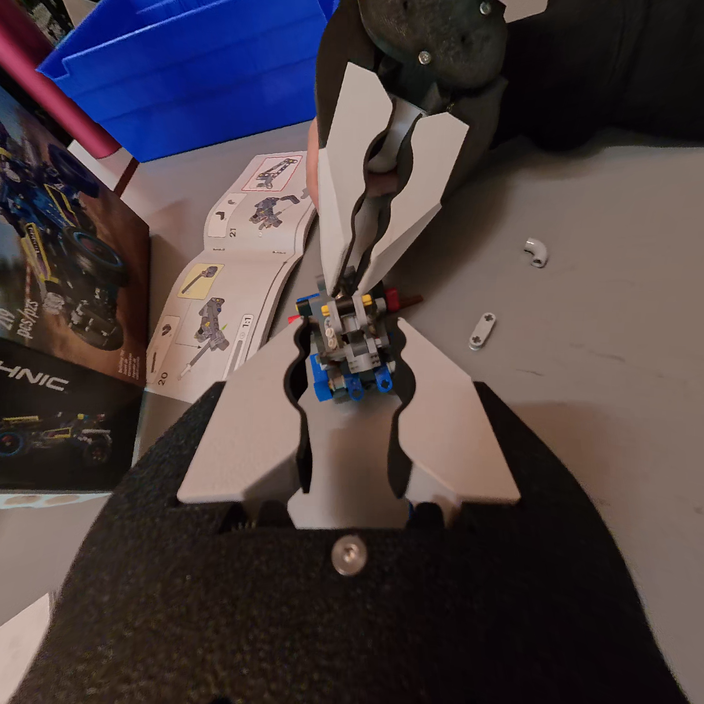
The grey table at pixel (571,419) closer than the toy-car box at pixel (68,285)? yep
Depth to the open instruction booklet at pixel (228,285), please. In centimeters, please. approximately 23.3cm
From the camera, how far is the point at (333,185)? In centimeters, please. approximately 13.3cm
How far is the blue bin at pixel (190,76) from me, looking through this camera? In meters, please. approximately 0.287m
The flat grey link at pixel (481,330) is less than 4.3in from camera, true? nope
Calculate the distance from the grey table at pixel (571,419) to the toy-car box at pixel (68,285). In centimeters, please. approximately 30.4cm
